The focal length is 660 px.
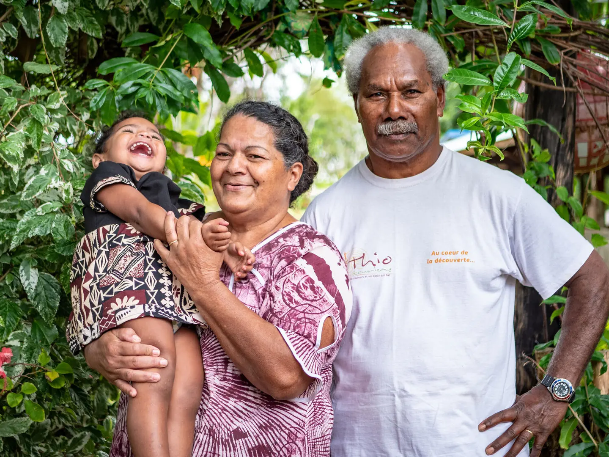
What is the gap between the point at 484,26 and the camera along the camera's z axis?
257cm

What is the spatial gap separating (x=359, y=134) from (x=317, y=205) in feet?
49.2

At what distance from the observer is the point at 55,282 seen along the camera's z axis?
7.26 ft

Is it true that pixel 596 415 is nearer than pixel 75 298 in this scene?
No

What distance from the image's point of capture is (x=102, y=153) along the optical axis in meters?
2.22

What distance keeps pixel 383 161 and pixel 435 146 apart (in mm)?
167

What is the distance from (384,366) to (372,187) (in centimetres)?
56

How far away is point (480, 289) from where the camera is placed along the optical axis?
189 cm

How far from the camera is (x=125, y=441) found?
1.78 m

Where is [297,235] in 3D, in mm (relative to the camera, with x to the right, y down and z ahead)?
(-19, 19, 1786)

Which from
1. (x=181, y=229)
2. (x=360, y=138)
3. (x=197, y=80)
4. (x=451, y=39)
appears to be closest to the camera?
(x=181, y=229)

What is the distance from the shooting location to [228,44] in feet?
8.83

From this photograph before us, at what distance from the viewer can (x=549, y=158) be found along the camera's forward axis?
2.73 metres

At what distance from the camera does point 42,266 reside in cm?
236

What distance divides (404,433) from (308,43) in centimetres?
147

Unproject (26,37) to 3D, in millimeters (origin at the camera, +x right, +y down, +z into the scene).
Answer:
(-1098, -757, 2663)

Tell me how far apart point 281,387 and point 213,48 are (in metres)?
1.30

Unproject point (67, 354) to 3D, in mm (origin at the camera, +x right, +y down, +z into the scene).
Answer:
(-878, 469, 2494)

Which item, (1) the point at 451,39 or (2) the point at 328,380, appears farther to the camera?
(1) the point at 451,39

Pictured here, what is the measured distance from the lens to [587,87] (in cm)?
285

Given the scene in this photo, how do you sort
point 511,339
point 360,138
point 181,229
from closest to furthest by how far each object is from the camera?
point 181,229 < point 511,339 < point 360,138

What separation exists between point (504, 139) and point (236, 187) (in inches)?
108
